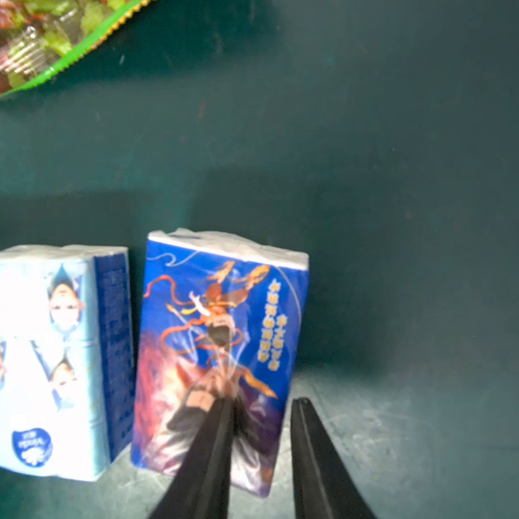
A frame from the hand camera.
Which vertical edge of the frame is not the closest one to the blue-white tissue pack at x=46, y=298, right or left?
Options: left | right
right
Which word, left or right, makes 'the blue-white tissue pack is not to the ___ of the gripper' true from the camera's view?
Options: right | left
right
